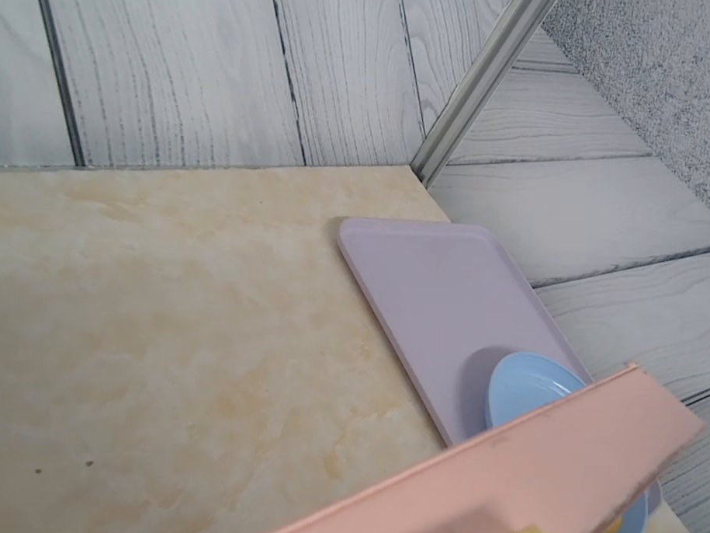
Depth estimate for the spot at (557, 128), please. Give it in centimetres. Around 62.8 cm
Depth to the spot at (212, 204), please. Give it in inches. Around 18.0 in
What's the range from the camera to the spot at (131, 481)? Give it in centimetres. Around 28.1 cm
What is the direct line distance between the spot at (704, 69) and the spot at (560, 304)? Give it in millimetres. Around 272 mm
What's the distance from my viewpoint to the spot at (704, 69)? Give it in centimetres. Around 52.6 cm
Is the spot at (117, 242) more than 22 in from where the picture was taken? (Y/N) N
